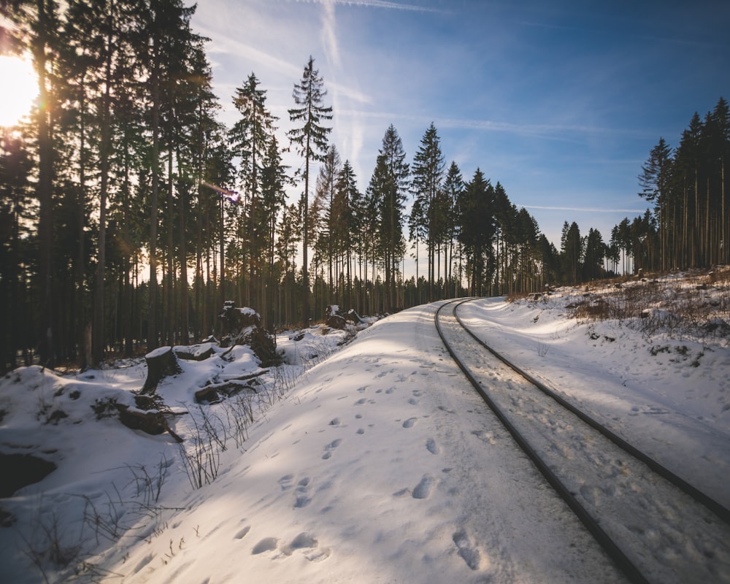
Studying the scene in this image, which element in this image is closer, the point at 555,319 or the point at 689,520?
the point at 689,520

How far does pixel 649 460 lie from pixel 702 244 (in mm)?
46174

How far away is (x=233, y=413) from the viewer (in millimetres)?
6699

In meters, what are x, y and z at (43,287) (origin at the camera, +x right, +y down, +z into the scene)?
(-14.69, -0.22, 13.00)

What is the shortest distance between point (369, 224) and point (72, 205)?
2539 centimetres

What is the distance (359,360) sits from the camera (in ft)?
25.0

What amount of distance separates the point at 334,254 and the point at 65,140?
2320 cm

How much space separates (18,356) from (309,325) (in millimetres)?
35691

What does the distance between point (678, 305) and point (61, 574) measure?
16.7 metres

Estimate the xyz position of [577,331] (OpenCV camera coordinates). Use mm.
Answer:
(7482, 1404, 10039)

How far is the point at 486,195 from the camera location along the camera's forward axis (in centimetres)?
3684

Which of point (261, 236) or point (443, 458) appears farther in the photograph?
point (261, 236)

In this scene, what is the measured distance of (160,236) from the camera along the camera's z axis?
74.7 ft

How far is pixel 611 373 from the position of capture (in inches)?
267

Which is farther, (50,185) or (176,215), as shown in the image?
(176,215)

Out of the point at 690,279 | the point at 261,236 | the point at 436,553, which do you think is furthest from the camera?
the point at 261,236

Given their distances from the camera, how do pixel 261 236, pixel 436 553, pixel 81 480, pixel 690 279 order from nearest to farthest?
pixel 436 553
pixel 81 480
pixel 690 279
pixel 261 236

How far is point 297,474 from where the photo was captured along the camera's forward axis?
125 inches

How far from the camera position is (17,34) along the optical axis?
11297mm

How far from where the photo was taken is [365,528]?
2.30m

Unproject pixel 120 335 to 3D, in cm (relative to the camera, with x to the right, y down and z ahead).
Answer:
(-2615, 464, 3038)

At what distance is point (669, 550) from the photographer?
2146 millimetres

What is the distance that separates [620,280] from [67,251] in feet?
135
